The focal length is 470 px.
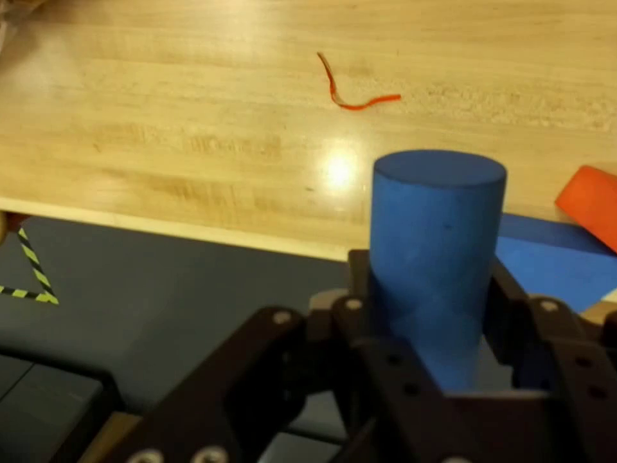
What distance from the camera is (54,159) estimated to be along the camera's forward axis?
506mm

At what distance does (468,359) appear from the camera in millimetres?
143

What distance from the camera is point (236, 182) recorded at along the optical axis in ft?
1.468

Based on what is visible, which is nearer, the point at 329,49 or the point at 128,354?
the point at 329,49

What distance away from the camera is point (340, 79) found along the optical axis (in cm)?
35.9

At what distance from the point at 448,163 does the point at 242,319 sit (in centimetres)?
202.5

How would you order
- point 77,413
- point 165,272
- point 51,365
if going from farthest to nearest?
point 51,365
point 77,413
point 165,272

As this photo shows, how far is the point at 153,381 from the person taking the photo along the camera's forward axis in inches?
101.88

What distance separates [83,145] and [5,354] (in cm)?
295.3

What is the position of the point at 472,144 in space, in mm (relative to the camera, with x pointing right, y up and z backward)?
(126, 67, -355)

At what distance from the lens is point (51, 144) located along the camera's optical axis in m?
0.494

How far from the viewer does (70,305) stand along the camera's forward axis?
7.973 ft

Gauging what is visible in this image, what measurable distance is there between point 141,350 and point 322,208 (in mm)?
2296

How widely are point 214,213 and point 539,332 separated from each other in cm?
39.8

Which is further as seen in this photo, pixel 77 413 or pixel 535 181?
pixel 77 413

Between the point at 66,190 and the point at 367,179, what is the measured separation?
334 millimetres

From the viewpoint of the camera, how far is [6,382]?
8.721 ft

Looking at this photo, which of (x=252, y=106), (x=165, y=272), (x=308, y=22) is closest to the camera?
(x=308, y=22)

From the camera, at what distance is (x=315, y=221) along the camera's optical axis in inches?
17.47

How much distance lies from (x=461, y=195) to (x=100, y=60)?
0.396 m

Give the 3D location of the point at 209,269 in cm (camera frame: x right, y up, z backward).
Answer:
(-40.2, -15.7, -196.7)

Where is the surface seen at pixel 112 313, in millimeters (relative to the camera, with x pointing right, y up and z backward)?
(-950, -399, -2362)

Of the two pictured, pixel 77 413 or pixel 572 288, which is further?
pixel 77 413
